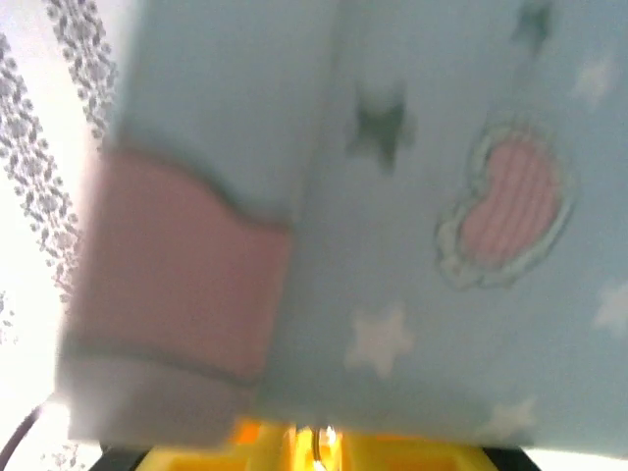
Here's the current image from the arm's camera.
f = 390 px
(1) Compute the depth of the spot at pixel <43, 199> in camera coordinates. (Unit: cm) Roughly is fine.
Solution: 60 cm.
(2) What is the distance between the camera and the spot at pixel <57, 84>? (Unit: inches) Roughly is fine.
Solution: 23 in.
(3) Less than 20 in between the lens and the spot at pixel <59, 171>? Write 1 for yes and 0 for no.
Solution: 0
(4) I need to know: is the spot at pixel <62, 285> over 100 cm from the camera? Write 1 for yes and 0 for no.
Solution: 0
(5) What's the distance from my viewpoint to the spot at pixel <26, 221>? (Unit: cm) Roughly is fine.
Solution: 60 cm.
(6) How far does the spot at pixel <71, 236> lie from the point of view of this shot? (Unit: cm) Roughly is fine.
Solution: 62 cm.
